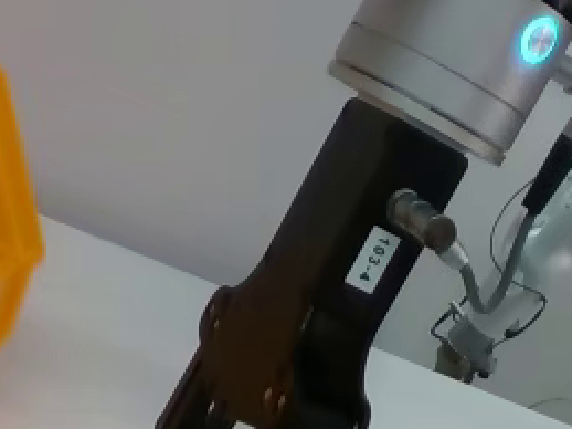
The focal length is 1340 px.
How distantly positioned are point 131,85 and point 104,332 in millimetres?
212

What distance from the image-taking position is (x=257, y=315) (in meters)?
0.36

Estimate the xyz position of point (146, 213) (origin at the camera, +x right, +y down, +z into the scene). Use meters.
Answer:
(-0.083, -0.001, 0.809)

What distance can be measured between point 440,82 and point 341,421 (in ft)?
0.30

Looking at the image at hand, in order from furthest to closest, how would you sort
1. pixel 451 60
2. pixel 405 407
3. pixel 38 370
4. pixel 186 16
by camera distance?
pixel 186 16 > pixel 405 407 > pixel 38 370 > pixel 451 60

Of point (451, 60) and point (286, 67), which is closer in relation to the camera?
point (451, 60)

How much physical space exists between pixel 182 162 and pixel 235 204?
40 mm

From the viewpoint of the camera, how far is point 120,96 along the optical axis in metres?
0.80

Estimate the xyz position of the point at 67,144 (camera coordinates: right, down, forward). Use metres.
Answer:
(-0.129, -0.041, 0.806)

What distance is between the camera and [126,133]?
801 millimetres

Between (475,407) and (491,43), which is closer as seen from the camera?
(491,43)

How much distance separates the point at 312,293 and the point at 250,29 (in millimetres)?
457

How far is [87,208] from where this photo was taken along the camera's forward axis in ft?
2.66

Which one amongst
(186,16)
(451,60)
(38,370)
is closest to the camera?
(451,60)

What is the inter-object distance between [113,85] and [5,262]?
1.083ft

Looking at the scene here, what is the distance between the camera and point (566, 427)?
74.1 centimetres

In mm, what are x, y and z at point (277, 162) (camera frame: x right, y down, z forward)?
(-5, -31, 798)

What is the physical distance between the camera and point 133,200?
0.81 metres

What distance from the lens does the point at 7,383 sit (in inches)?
21.11

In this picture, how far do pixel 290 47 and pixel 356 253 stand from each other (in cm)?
45.2

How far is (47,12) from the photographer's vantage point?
79.3 cm

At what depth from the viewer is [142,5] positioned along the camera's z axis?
0.79m
